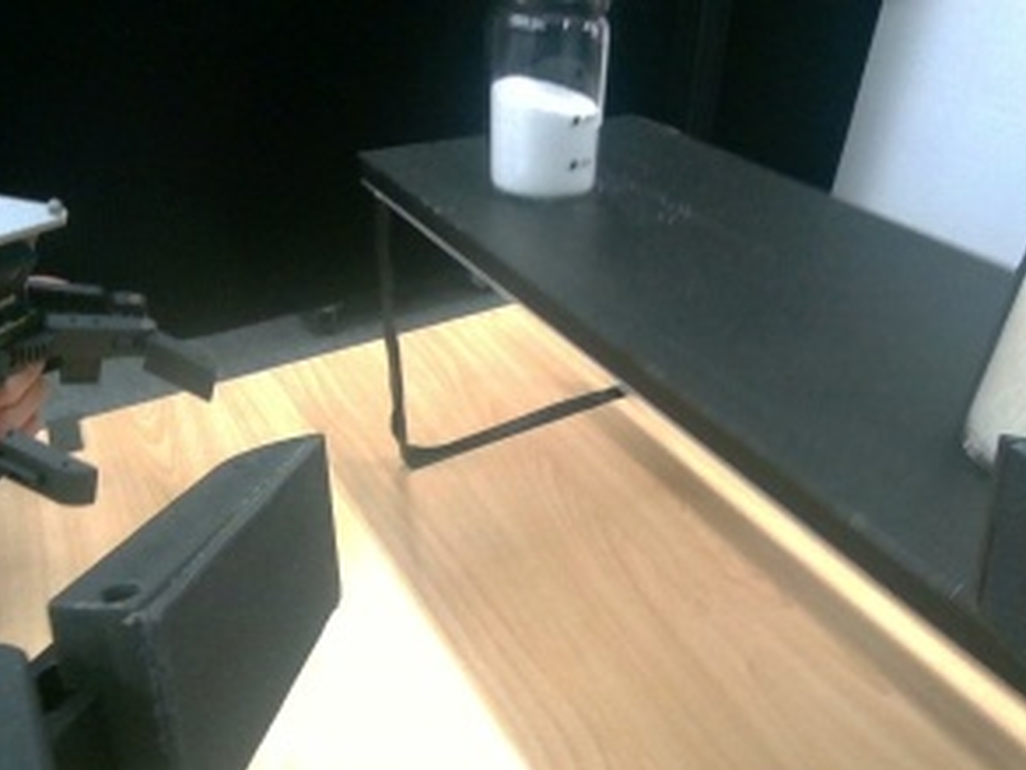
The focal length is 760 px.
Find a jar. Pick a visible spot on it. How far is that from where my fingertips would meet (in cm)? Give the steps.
Where the fingertips would meet: at (647, 464), depth ≈ 11.2 cm
Jar: at (569, 71), depth ≈ 39.1 cm
Forward = object depth - fingertip depth = 39.1 - 11.2 = 27.9 cm
Right of the fingertips ≈ -1.8 cm
Down from the fingertips ≈ -18.6 cm
Distance = sqrt(forward^2 + right^2 + down^2) = sqrt(27.9^2 + (-1.8)^2 + (-18.6)^2) = 33.6 cm
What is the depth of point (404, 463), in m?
0.558
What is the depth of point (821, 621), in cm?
45.1
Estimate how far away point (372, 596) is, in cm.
45.2
